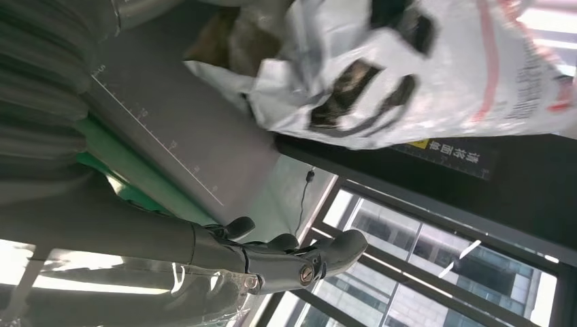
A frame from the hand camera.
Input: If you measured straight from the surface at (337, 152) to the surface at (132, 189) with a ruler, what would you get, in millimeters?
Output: approximately 219 mm
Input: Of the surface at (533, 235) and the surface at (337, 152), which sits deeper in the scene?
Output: the surface at (337, 152)
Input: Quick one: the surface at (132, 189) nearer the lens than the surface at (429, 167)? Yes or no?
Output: yes
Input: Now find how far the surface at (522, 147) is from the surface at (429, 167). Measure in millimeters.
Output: approximately 91 mm
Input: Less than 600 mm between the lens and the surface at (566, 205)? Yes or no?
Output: yes
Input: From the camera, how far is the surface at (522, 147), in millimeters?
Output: approximately 296 mm
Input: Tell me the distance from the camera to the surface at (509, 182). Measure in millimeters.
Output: approximately 283 mm
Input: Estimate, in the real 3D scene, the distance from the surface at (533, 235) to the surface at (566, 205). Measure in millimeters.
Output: approximately 41 mm
